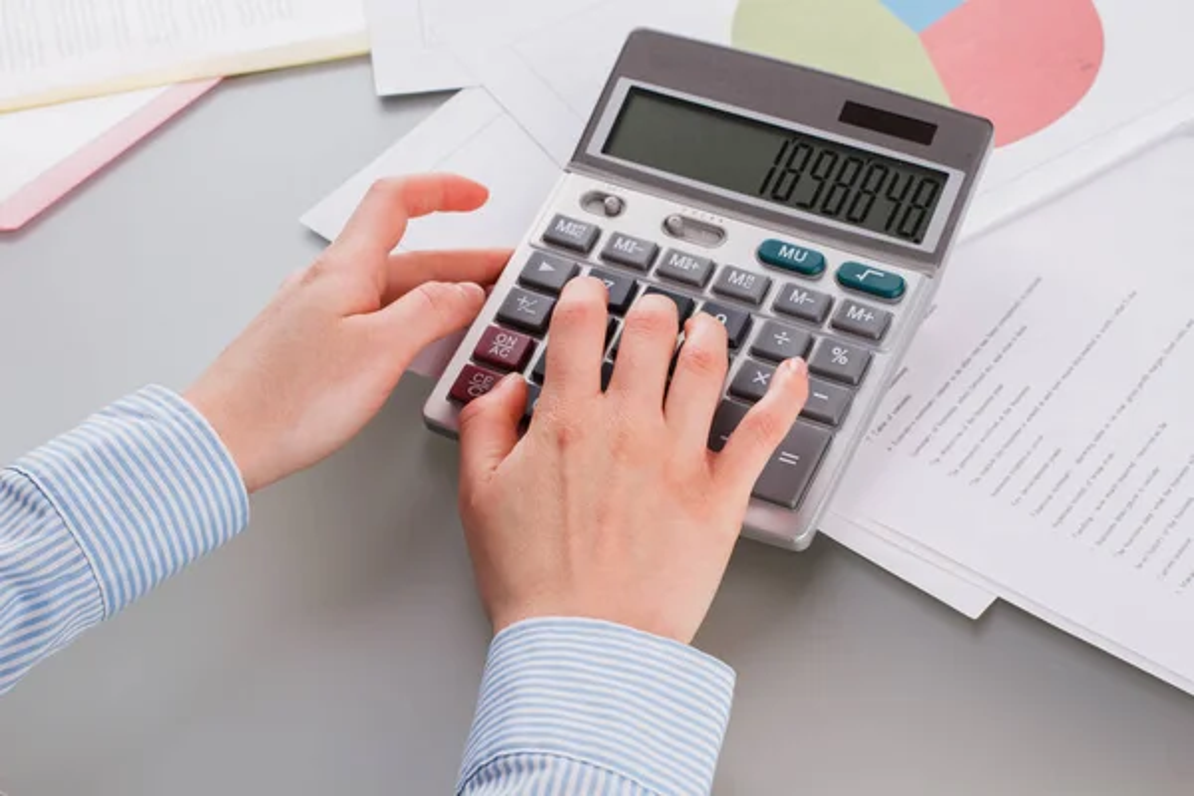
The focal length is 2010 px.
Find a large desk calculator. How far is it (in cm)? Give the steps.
Location: (747, 241)
Opposite edges: (468, 333), (974, 186)
Span in the image = sqrt((974 - 468)^2 + (333 - 186)^2) = 527 px
True span: about 18.6 cm
Depth = focal length * true span / span in the image = 2010 * 18.6 / 527 = 70.9 cm
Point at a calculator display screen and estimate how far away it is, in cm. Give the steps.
Location: (779, 164)
Opposite edges: (615, 124), (938, 207)
Span in the image = sqrt((938 - 615)^2 + (207 - 124)^2) = 333 px
True span: about 12.0 cm
Depth = focal length * true span / span in the image = 2010 * 12.0 / 333 = 72.4 cm
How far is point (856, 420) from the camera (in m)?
0.662
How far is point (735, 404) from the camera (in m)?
0.664
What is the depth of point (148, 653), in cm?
65.6
